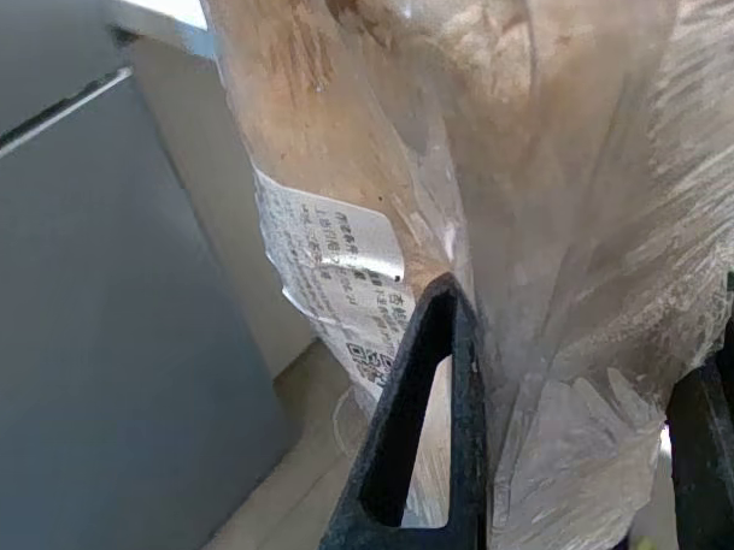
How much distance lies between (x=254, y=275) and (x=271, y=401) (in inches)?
8.16

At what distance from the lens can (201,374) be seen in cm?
117.8

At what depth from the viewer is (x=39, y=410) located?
0.994 metres

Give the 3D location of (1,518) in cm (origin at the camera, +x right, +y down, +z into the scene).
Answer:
(-42.8, 29.1, 100.9)

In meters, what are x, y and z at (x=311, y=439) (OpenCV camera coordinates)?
(-0.096, 0.295, 1.439)

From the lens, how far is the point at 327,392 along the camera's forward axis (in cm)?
150.4

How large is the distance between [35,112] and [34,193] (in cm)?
8.4

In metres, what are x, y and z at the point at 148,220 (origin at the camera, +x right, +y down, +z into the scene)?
(-0.256, -0.065, 1.011)

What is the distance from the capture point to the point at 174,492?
48.24 inches

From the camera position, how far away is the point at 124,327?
104.1 cm

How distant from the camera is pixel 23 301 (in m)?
0.926

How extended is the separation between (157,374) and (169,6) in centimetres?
48.1

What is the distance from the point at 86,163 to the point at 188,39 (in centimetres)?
18.4

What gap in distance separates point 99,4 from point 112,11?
0.036 meters

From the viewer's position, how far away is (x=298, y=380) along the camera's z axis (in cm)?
153.2

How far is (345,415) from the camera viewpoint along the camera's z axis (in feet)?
4.778

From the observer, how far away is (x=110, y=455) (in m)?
1.102
